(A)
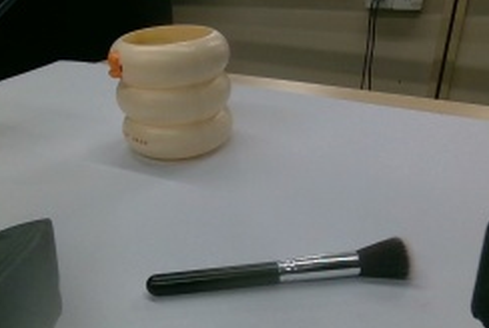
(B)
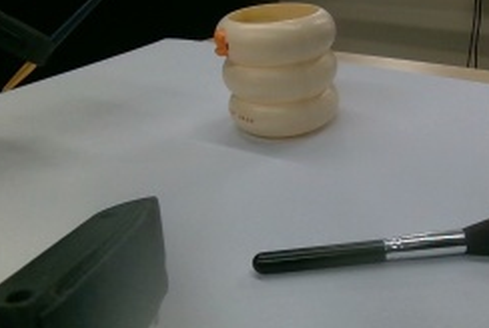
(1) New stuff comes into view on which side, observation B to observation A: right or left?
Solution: right
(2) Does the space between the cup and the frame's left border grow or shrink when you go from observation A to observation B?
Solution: grow
